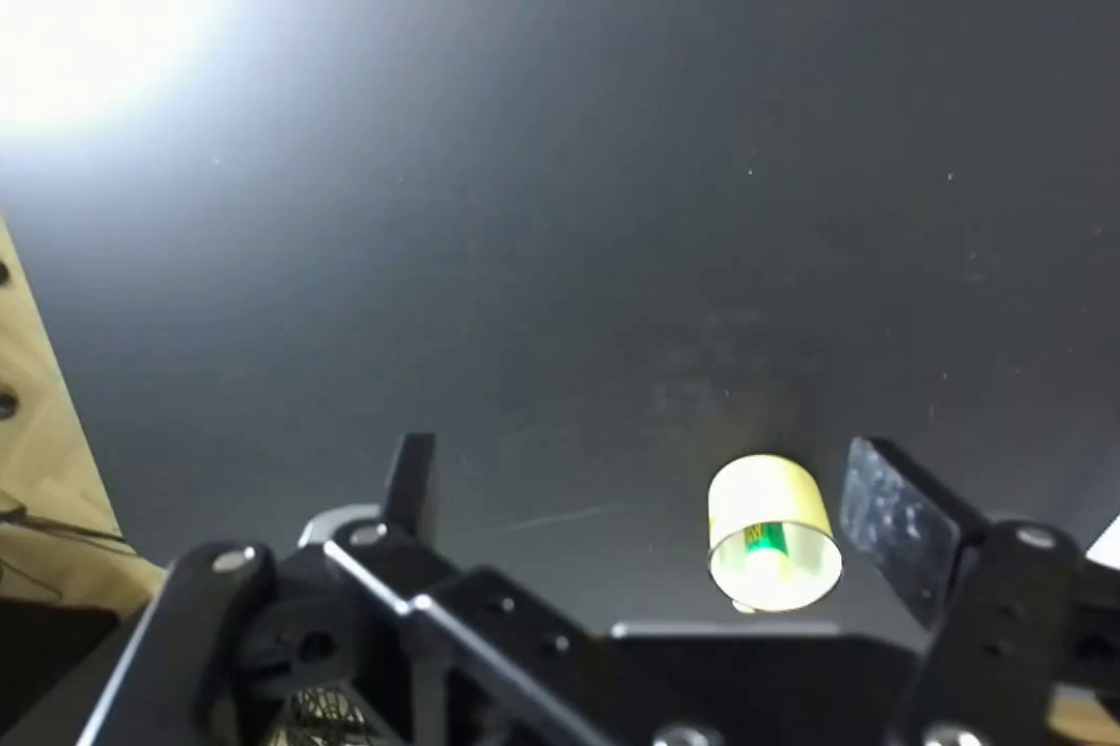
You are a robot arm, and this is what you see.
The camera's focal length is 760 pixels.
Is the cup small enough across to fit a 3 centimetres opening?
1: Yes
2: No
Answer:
2
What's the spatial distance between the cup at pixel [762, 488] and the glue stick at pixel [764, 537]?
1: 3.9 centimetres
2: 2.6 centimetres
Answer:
1
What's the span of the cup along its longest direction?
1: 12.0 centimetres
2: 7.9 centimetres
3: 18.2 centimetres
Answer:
1
